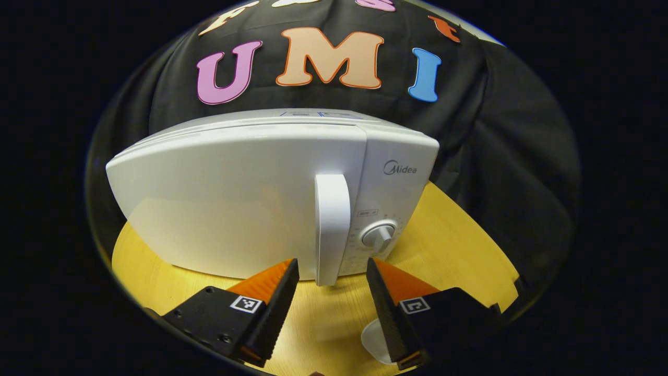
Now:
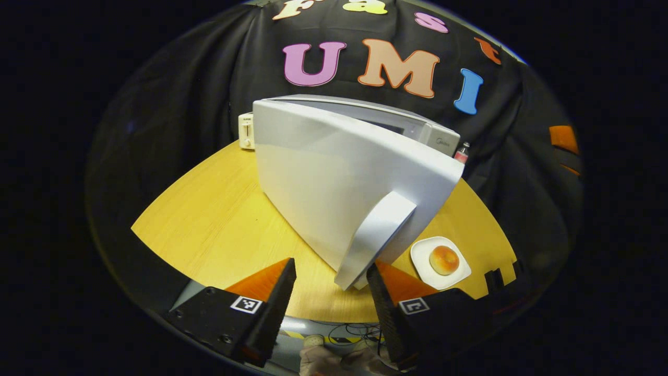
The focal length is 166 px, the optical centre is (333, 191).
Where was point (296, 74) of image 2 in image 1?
[208, 91]
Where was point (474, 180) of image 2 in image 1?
[444, 179]
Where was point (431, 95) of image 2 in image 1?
[377, 84]
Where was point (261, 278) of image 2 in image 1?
on the gripper
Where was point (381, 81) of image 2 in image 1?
[307, 78]
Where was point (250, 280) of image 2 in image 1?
on the gripper
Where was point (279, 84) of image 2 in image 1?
[194, 108]
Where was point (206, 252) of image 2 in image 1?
out of view
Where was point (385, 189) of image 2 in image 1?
moved
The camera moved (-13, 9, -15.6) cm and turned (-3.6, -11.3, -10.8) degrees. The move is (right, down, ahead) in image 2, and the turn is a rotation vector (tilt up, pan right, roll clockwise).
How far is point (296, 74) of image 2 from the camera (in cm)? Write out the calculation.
In image 1: (208, 91)
Lens distortion: too large to triangulate
Depth: about 59.4 cm
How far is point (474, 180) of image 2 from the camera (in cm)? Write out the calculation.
In image 1: (444, 179)
Lens distortion: too large to triangulate
Depth: about 74.0 cm
